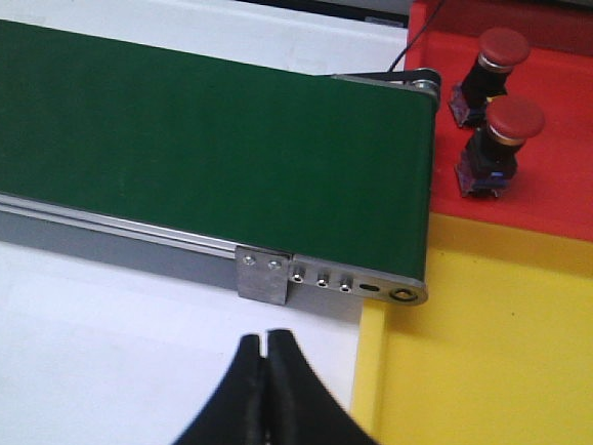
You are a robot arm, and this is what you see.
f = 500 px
(1) To get my fingers lined up with the red tray at <548, 197>, which way and how far do I move sideways? I need it in cm. Digits only. Use signs: + is right.
Solution: 22.1
(2) I need the approach-axis distance from the fingertips to the red tray at <548, 197>. I need it in cm. Digits only.
Solution: 29.0
(3) State whether the yellow tray at <473, 383> appears left or right of the gripper.
Solution: right
(4) How far should I advance the hand so its fingertips are level with the yellow tray at <473, 383>? I need it in cm. Digits only.
Solution: 17.4
(5) what sideways move puts the gripper in line with the red button at <503, 46>? I need it in cm. Digits only. Count right as positive.
Solution: 17.6
